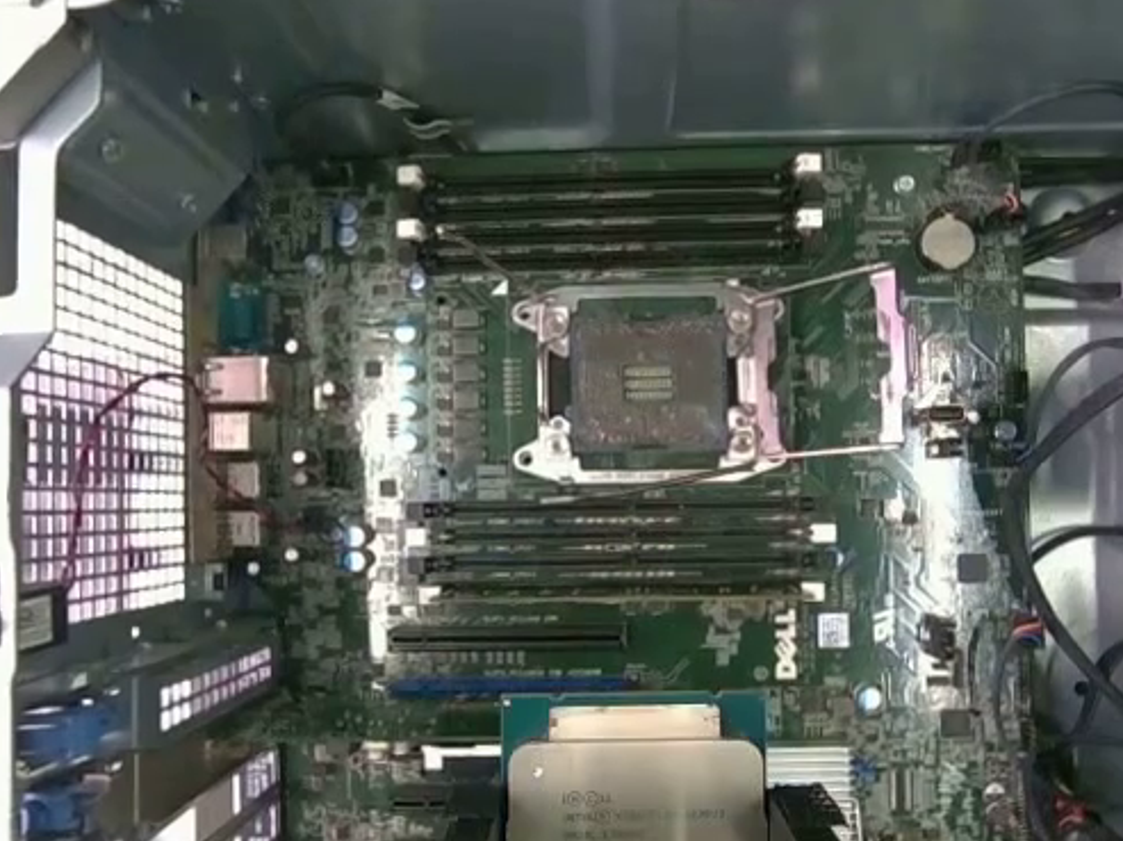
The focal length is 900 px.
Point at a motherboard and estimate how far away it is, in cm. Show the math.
Position in the image: (623, 422)
Edges: (218, 531), (995, 528)
Span in the image = sqrt((995 - 218)^2 + (531 - 528)^2) = 777 px
Actual span: about 29.2 cm
Depth = focal length * actual span / span in the image = 900 * 29.2 / 777 = 33.8 cm
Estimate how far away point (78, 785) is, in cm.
23.6
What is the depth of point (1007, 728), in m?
0.338
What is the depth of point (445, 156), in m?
0.352
